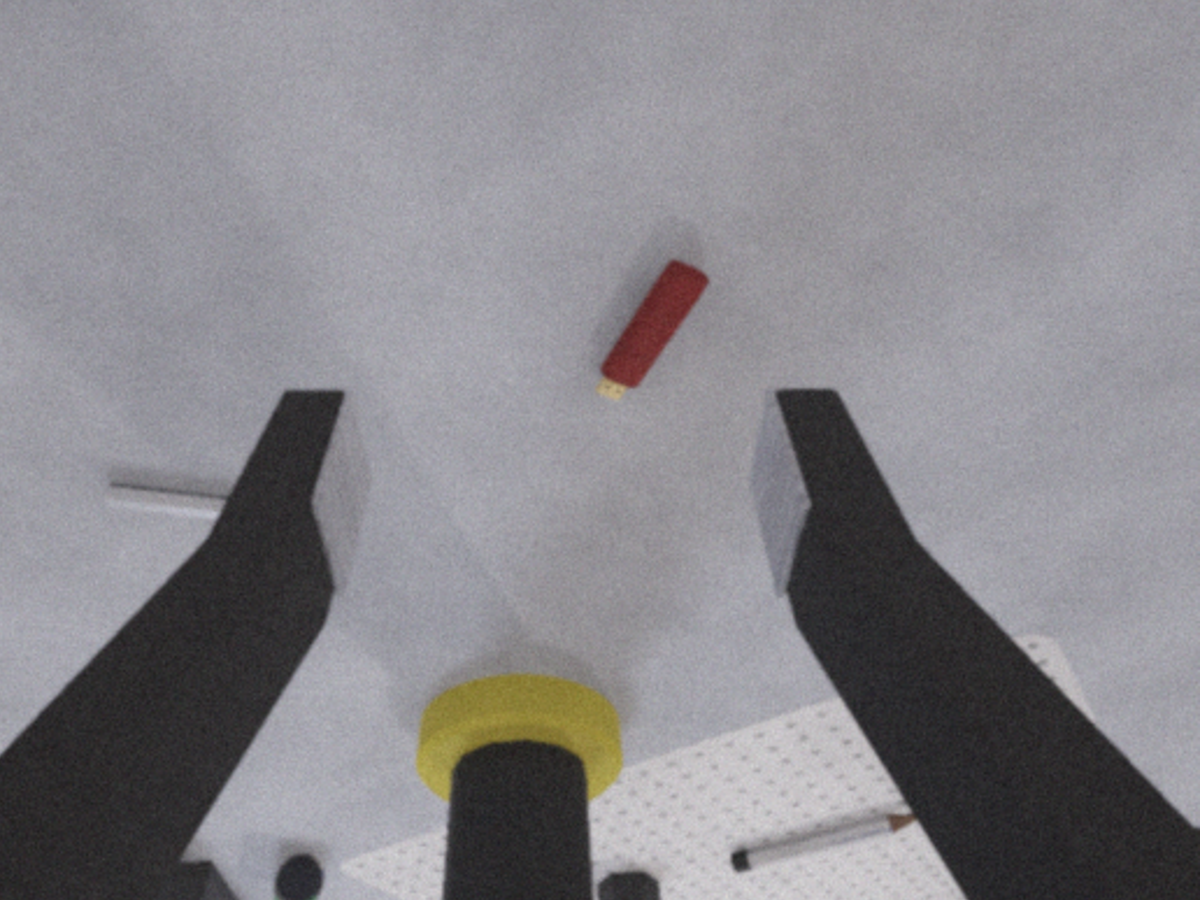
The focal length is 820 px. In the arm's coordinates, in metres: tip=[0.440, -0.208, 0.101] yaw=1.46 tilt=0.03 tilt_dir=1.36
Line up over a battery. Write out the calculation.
Battery: pixel (296, 896)
Going straight down, the gripper lands at: (547, 147)
Gap right in the image ≈ -0.138 m
Gap up in the image ≈ -0.401 m
Image right, in the arm's axes = (cos(yaw), sin(yaw)) = (cos(1.46), sin(1.46)) = (0.111, 0.994)
Image up, in the arm's axes = (-sin(yaw), cos(yaw)) = (-0.994, 0.111)
Move = gap right × image right + gap up × image up = -0.138 × (0.111, 0.994) + (-0.401) × (-0.994, 0.111) = (0.383, -0.182) m
Target = tip + move = (0.440, -0.208) + (0.383, -0.182) = (0.823, -0.390) m
Distance to move = √(0.383² + (-0.182)²) = 0.424 m
Lined up before the move (within 0.02 m)? 0.424 ≥ 0.02, so no
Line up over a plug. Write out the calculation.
Plug: pixel (652, 329)
Going straight down, the gripper lands at: (547, 147)
Gap right in the image ≈ 0.028 m
Gap up in the image ≈ -0.049 m
Image right, in the arm's axes = (cos(yaw), sin(yaw)) = (cos(1.46), sin(1.46)) = (0.111, 0.994)
Image up, in the arm's axes = (-sin(yaw), cos(yaw)) = (-0.994, 0.111)
Move = gap right × image right + gap up × image up = 0.028 × (0.111, 0.994) + (-0.049) × (-0.994, 0.111) = (0.052, 0.022) m
Target = tip + move = (0.440, -0.208) + (0.052, 0.022) = (0.492, -0.186) m
Distance to move = √(0.052² + 0.022²) = 0.056 m
Lined up before the move (within 0.02 m)? 0.056 ≥ 0.02, so no
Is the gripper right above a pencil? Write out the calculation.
Pencil: pixel (819, 840)
Going straight down, the gripper lands at: (547, 147)
Gap right in the image ≈ 0.138 m
Gap up in the image ≈ -0.384 m
Image right, in the arm's axes = (cos(yaw), sin(yaw)) = (cos(1.46), sin(1.46)) = (0.111, 0.994)
Image up, in the arm's axes = (-sin(yaw), cos(yaw)) = (-0.994, 0.111)
Move = gap right × image right + gap up × image up = 0.138 × (0.111, 0.994) + (-0.384) × (-0.994, 0.111) = (0.397, 0.095) m
Target = tip + move = (0.440, -0.208) + (0.397, 0.095) = (0.837, -0.113) m
Distance to move = √(0.397² + 0.095²) = 0.408 m
Lined up (within 0.02 m)? 0.408 ≥ 0.02, so no
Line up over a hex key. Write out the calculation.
Hex key: pixel (163, 501)
Going straight down, the gripper lands at: (547, 147)
Gap right in the image ≈ -0.125 m
Gap up in the image ≈ -0.114 m
Image right, in the arm's axes = (cos(yaw), sin(yaw)) = (cos(1.46), sin(1.46)) = (0.111, 0.994)
Image up, in the arm's axes = (-sin(yaw), cos(yaw)) = (-0.994, 0.111)
Move = gap right × image right + gap up × image up = -0.125 × (0.111, 0.994) + (-0.114) × (-0.994, 0.111) = (0.099, -0.137) m
Target = tip + move = (0.440, -0.208) + (0.099, -0.137) = (0.539, -0.345) m
Distance to move = √(0.099² + (-0.137)²) = 0.169 m
Lined up before the move (within 0.02 m)? 0.169 ≥ 0.02, so no
